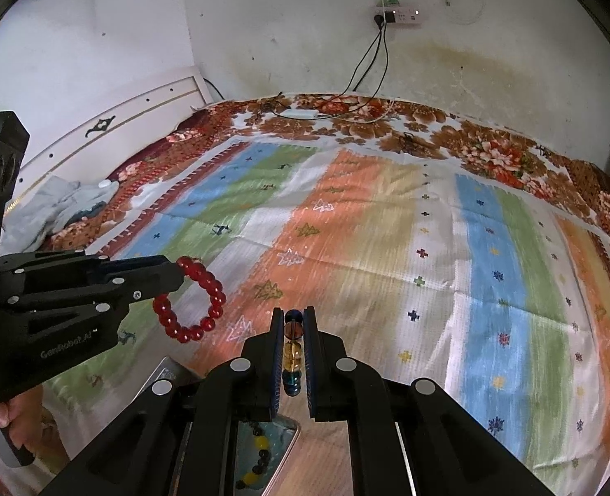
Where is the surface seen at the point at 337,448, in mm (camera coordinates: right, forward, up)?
(32, 181, -186)

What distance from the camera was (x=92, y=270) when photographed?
10.9cm

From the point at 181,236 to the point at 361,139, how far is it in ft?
1.907

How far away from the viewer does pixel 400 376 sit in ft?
0.764

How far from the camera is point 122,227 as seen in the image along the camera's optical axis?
0.471 meters

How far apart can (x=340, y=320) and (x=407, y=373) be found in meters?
0.103

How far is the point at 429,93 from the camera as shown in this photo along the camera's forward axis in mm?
736

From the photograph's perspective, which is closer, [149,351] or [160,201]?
[149,351]

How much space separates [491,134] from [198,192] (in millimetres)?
957

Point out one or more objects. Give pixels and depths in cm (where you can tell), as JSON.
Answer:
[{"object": "white headboard", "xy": [113, 123], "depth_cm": 68.1}, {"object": "yellow-and-black bead bracelet", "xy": [259, 457]}, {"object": "multicoloured bead bracelet", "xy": [292, 353]}]

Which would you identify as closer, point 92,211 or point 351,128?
point 92,211

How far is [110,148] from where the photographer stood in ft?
2.261

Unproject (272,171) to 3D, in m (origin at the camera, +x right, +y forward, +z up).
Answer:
(-0.077, 0.580, 0.183)

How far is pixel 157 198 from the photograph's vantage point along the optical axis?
21.37 inches

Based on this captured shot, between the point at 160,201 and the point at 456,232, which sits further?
the point at 160,201

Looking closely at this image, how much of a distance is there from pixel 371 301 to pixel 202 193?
430 millimetres

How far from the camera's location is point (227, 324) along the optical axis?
11.44 inches

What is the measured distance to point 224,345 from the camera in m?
0.271
